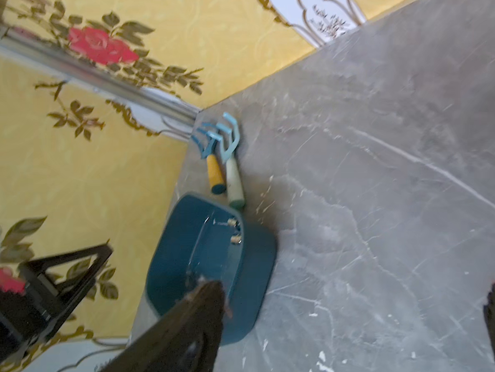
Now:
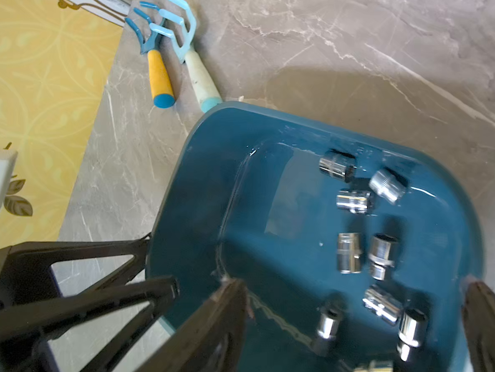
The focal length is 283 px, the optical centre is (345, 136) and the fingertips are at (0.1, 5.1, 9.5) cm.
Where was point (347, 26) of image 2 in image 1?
[336, 117]
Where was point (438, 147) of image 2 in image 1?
[396, 185]
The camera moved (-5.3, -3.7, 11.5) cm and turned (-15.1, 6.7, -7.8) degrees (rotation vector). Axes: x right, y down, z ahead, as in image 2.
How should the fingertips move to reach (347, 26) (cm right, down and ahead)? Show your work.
In image 1: (336, 117)
Lens distortion: small
With the camera's turn undone = (336, 117) rotated by (15.1, -6.7, 7.8) degrees = (309, 35)
Parallax in x = 309 - 347 = -38 px
Pixels from centre = 309 - 345 = -36 px
Depth = (focal length * move right - pixels from centre * move ahead) / parallax = (283 * (-5.3) - (-36) * 11.5) / (-38) = (-1499.9 - (-414)) / (-38) = -1085.9 / (-38) = 28.6 cm
Right of the camera ~ 0.2 cm
Down from the camera ~ -10.4 cm
From the fingertips = (right, down, depth) - fingertips = (0.2, -10.4, 28.6) - (0.1, 5.1, 9.5) = (0.1, -15.5, 19.1) cm
Between the fingers? no
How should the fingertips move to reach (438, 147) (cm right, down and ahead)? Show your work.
In image 1: (396, 185)
Lens distortion: small
With the camera's turn undone = (396, 185) rotated by (15.1, -6.7, 7.8) degrees = (360, 114)
Parallax in x = 360 - 438 = -78 px
Pixels from centre = 360 - 345 = 15 px
Depth = (focal length * move right - pixels from centre * move ahead) / parallax = (283 * (-5.3) - 15 * 11.5) / (-78) = (-1499.9 - 172.5) / (-78) = -1672.4 / (-78) = 21.4 cm
Right of the camera = (x - centre x) * depth / focal length = (438 - 345) * 21.4 / 283 = 7.0 cm
Down from the camera = (y - centre y) * depth / focal length = (147 - 136) * 21.4 / 283 = 0.8 cm
From the fingertips = (right, down, depth) - fingertips = (7.0, 0.8, 21.4) - (0.1, 5.1, 9.5) = (6.9, -4.3, 11.9) cm
Between the fingers? no
